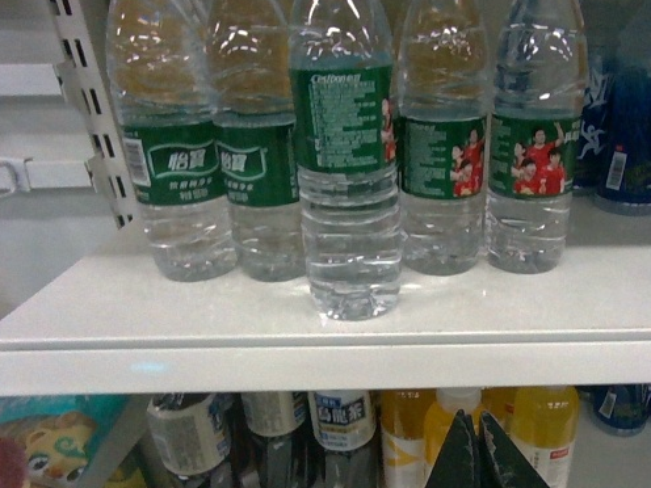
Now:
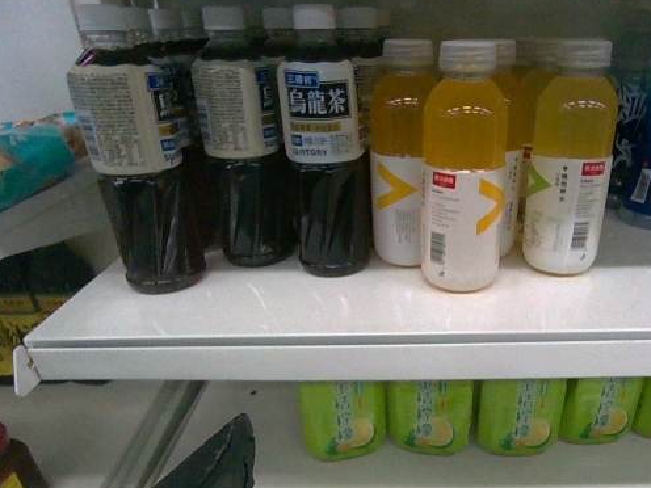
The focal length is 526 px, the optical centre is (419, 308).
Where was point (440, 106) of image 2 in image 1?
[436, 427]
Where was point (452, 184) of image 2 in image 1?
hidden
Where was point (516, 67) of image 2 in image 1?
hidden
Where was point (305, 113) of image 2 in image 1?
[330, 421]
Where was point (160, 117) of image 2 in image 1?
[217, 429]
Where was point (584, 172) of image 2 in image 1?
[551, 456]
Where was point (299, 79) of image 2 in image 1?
[326, 402]
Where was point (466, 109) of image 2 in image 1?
hidden
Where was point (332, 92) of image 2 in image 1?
[352, 407]
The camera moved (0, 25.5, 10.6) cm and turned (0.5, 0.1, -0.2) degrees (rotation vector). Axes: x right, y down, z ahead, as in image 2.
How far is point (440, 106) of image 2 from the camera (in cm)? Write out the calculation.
Match in image 1: (436, 427)
Lens distortion: small
Without the rotation = (436, 427) rotated by (-0.5, -0.1, 0.2) degrees = (435, 432)
Disparity in y = 432 - 106 = 326 px
Pixels from centre = 432 - 308 = 124 px
Depth = (focal length × move down - pixels from centre × move ahead) / disparity = (526 × 25.5 - 124 × 10.6) / 326 = (13413 - 1314.4) / 326 = 12098.6 / 326 = 37.1 cm
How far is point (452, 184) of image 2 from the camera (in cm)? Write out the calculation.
Match in image 1: hidden, so can't triangulate
Estimated depth ≈ 37.8 cm
